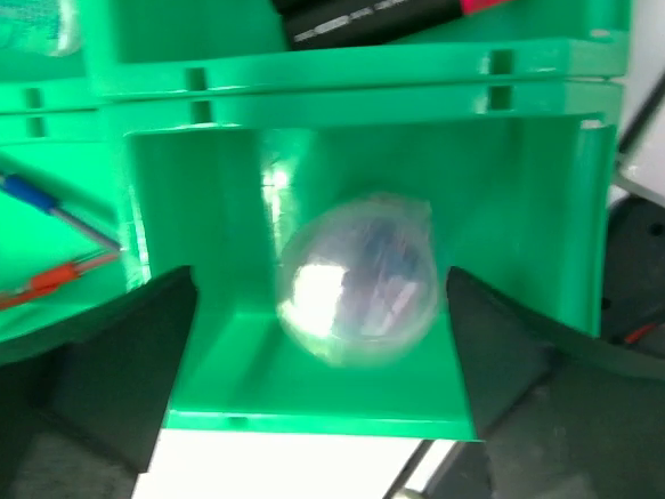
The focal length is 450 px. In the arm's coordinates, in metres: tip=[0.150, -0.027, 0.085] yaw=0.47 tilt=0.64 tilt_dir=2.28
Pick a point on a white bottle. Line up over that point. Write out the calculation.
White bottle: pixel (14, 14)
Going straight down, the gripper lands at: (330, 262)
Gap right in the picture ≈ -0.134 m
Gap up in the picture ≈ 0.093 m
Picture right, in the arm's axes = (cos(yaw), sin(yaw)) = (cos(0.47), sin(0.47)) = (0.892, 0.453)
Picture up, in the arm's axes = (-sin(yaw), cos(yaw)) = (-0.453, 0.892)
Move = gap right * picture right + gap up * picture up = -0.134 * (0.892, 0.453) + 0.093 * (-0.453, 0.892) = (-0.162, 0.022) m
New position = tip + move = (0.150, -0.027) + (-0.162, 0.022) = (-0.012, -0.005) m
Distance to move = sqrt((-0.162)^2 + 0.022^2) = 0.163 m
Lined up before the move (within 0.02 m)? 0.163 >= 0.02, so no
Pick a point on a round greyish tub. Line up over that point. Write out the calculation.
Round greyish tub: pixel (356, 276)
Going straight down, the gripper lands at: (330, 262)
Gap right in the picture ≈ 0.010 m
Gap up in the picture ≈ -0.005 m
Picture right, in the arm's axes = (cos(yaw), sin(yaw)) = (cos(0.47), sin(0.47)) = (0.892, 0.453)
Picture up, in the arm's axes = (-sin(yaw), cos(yaw)) = (-0.453, 0.892)
Move = gap right * picture right + gap up * picture up = 0.010 * (0.892, 0.453) + (-0.005) * (-0.453, 0.892) = (0.011, 0.000) m
New position = tip + move = (0.150, -0.027) + (0.011, 0.000) = (0.161, -0.027) m
Distance to move = sqrt(0.011^2 + 0.000^2) = 0.011 m
Lined up before the move (within 0.02 m)? 0.011 < 0.02, so yes
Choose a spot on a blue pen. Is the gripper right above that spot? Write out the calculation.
Blue pen: pixel (42, 196)
Going straight down, the gripper lands at: (330, 262)
Gap right in the picture ≈ -0.164 m
Gap up in the picture ≈ 0.010 m
Picture right, in the arm's axes = (cos(yaw), sin(yaw)) = (cos(0.47), sin(0.47)) = (0.892, 0.453)
Picture up, in the arm's axes = (-sin(yaw), cos(yaw)) = (-0.453, 0.892)
Move = gap right * picture right + gap up * picture up = -0.164 * (0.892, 0.453) + 0.010 * (-0.453, 0.892) = (-0.151, -0.065) m
New position = tip + move = (0.150, -0.027) + (-0.151, -0.065) = (-0.001, -0.092) m
Distance to move = sqrt((-0.151)^2 + (-0.065)^2) = 0.164 m
Lined up (within 0.02 m)? 0.164 >= 0.02, so no
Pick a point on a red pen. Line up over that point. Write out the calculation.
Red pen: pixel (48, 282)
Going straight down, the gripper lands at: (330, 262)
Gap right in the picture ≈ -0.172 m
Gap up in the picture ≈ -0.040 m
Picture right, in the arm's axes = (cos(yaw), sin(yaw)) = (cos(0.47), sin(0.47)) = (0.892, 0.453)
Picture up, in the arm's axes = (-sin(yaw), cos(yaw)) = (-0.453, 0.892)
Move = gap right * picture right + gap up * picture up = -0.172 * (0.892, 0.453) + (-0.040) * (-0.453, 0.892) = (-0.135, -0.114) m
New position = tip + move = (0.150, -0.027) + (-0.135, -0.114) = (0.015, -0.141) m
Distance to move = sqrt((-0.135)^2 + (-0.114)^2) = 0.177 m
Lined up before the move (within 0.02 m)? 0.177 >= 0.02, so no
